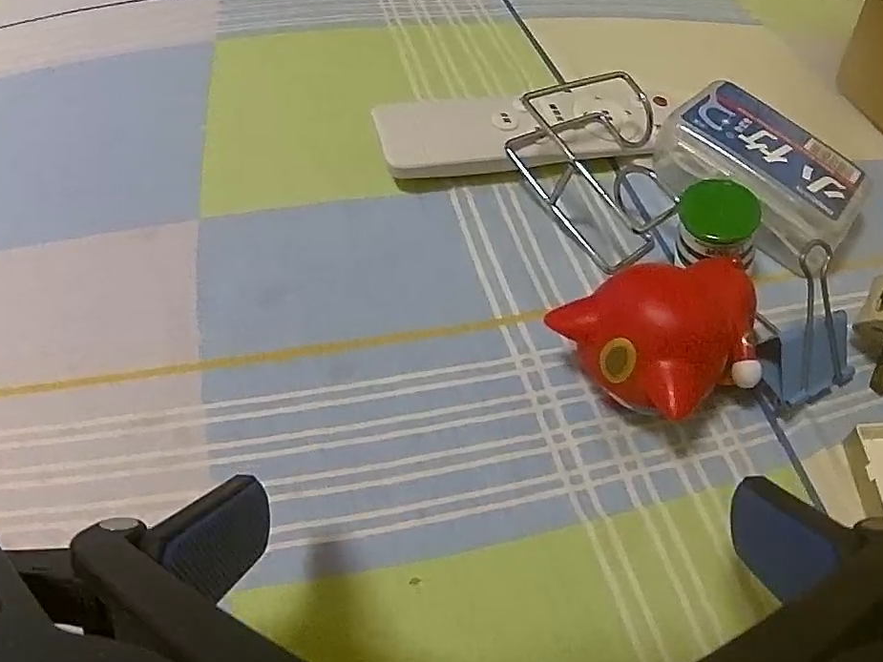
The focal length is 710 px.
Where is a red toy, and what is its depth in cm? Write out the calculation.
Pixel: (662, 334)
Edges: (631, 265), (696, 407)
Size in pixels = √((696 - 631)² + (407 - 265)²) = 156 px
Actual size ≈ 4.6 cm
Depth = focal length · actual size / size in pixels = 710 · 4.6 / 156 = 20.9 cm
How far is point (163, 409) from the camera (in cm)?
19.9
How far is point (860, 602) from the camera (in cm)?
7.3
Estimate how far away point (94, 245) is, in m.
0.24
